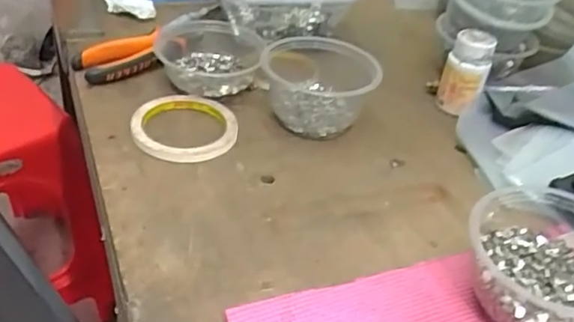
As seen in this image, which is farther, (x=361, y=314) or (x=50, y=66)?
(x=50, y=66)

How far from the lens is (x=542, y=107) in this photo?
2.007 feet

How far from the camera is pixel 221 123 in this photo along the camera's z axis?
1.842 feet

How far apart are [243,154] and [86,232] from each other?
58.7 centimetres

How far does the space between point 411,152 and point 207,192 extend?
20.6 cm

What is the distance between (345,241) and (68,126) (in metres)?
0.66

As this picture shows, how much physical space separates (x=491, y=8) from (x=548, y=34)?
6.9cm

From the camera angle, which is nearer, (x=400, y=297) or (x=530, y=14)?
(x=400, y=297)

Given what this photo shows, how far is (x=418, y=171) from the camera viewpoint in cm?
55.4

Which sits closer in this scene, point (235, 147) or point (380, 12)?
point (235, 147)

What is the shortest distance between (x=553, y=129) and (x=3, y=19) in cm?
132.3

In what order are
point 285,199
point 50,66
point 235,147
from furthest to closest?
1. point 50,66
2. point 235,147
3. point 285,199

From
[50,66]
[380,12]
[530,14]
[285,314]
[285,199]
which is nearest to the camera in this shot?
[285,314]

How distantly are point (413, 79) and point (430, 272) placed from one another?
0.33 metres

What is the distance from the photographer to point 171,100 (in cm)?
59.0

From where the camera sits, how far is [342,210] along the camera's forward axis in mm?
490

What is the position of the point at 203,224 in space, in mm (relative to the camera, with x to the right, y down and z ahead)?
(-66, 50, 470)

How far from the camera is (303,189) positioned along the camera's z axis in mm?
508

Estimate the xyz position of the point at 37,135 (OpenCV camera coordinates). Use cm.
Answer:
(-41.2, -4.1, 97.6)

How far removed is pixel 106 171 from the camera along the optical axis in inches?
19.78

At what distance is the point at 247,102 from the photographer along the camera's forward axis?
2.040ft

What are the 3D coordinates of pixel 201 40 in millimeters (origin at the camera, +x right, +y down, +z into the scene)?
(-95, -134, 661)

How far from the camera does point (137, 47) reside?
2.050 feet
